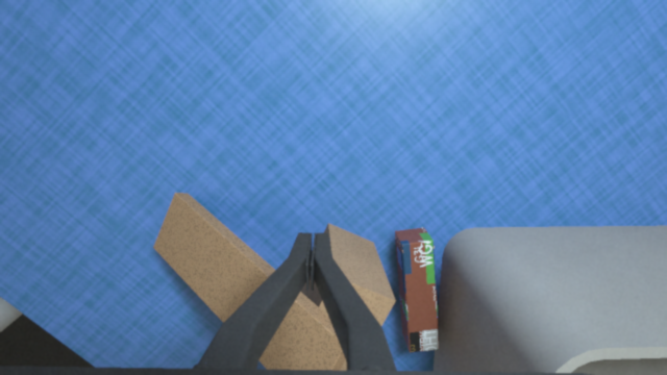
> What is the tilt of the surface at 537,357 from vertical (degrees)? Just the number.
0
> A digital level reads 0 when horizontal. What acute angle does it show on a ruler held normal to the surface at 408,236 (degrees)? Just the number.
0
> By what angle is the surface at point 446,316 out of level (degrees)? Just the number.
90
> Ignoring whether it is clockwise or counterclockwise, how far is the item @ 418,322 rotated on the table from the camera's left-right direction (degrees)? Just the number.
84
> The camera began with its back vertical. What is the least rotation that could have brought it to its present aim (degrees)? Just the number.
75
